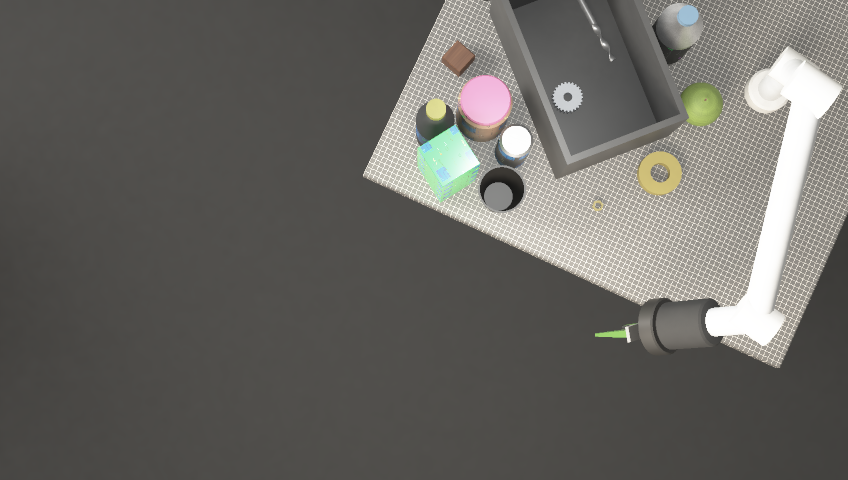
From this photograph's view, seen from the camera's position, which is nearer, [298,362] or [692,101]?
[692,101]

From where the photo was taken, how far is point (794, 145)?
174.1 centimetres

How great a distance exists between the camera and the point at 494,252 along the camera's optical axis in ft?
9.623

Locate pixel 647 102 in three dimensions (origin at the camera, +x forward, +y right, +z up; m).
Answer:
(2.200, 0.369, 0.227)

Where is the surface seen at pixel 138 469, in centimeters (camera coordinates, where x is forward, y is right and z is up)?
(288.9, -61.9, -49.8)

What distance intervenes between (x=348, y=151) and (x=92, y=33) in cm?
63.1

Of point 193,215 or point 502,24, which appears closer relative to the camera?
point 502,24

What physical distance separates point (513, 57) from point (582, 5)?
0.163m

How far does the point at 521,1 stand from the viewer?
2.178m

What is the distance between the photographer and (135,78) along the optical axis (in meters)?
2.964

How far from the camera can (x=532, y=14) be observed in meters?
2.212

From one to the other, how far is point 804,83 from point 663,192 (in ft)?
1.617

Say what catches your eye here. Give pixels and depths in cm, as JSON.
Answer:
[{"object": "cube", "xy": [458, 58], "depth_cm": 216.9}, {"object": "box", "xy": [447, 163], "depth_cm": 199.0}]

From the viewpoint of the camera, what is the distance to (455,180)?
200.5 cm

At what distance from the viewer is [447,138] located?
199.3 cm

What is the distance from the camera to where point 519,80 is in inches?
85.48

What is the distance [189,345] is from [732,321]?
55.97 inches
